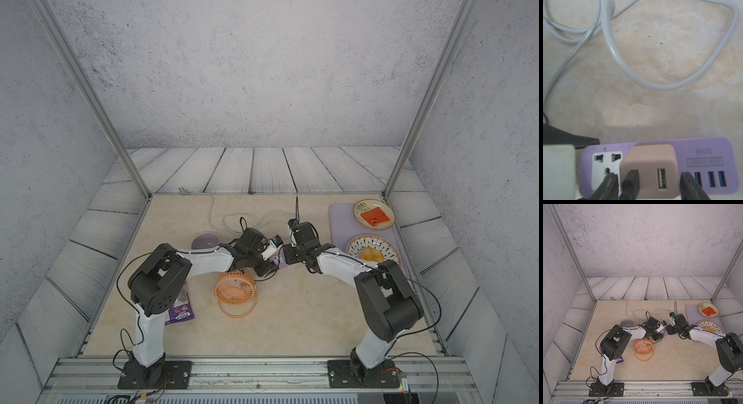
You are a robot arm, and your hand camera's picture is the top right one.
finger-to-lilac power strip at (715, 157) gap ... 2.5in
